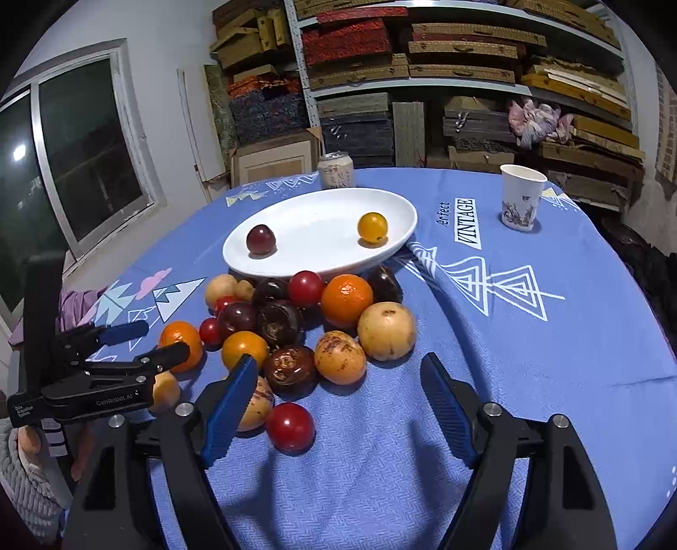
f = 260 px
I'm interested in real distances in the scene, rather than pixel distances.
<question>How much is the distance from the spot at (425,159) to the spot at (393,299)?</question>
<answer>128.2 centimetres</answer>
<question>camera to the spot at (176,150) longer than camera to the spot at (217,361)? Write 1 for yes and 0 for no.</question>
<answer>1</answer>
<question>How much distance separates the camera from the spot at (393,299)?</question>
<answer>21.2 centimetres</answer>
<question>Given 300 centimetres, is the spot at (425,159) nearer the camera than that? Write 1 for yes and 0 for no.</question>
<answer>1</answer>
